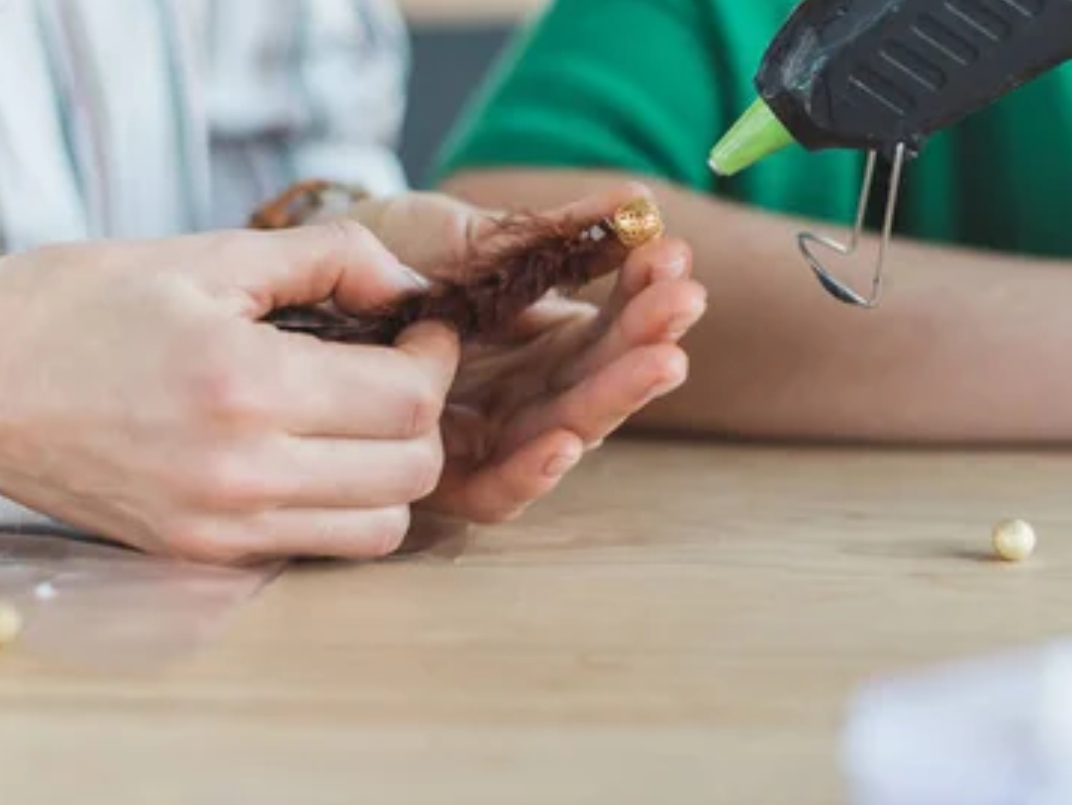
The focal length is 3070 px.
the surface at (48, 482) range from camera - 64.3 cm
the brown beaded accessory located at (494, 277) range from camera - 66.3 cm
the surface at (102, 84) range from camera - 87.2 cm
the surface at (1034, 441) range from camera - 76.5 cm
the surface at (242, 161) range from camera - 93.1 cm
